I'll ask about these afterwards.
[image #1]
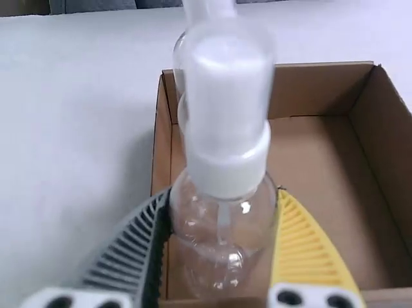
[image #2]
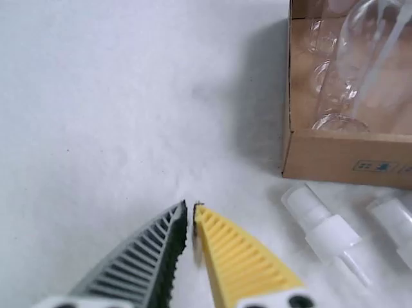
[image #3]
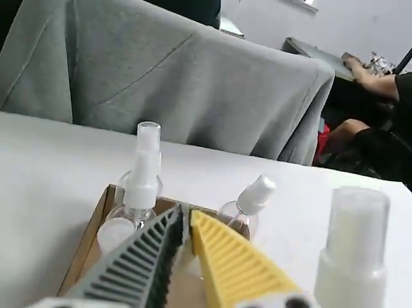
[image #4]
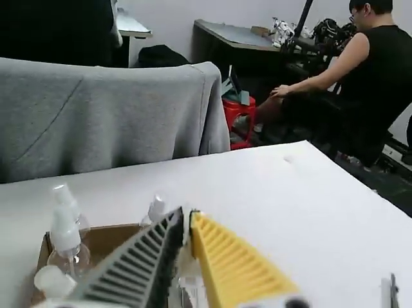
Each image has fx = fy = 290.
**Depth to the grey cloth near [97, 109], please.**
48.8 cm.

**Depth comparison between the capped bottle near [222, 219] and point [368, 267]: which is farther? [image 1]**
Point [368, 267].

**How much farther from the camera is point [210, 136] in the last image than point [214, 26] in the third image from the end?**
37.7 cm.

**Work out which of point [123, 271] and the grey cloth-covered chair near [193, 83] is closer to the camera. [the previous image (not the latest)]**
Point [123, 271].

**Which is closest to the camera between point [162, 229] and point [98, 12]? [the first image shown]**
Point [162, 229].

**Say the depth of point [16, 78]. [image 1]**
32.2 cm.

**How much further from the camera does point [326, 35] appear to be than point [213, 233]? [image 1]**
23.8 cm.

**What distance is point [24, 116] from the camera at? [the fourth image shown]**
43.6 cm.

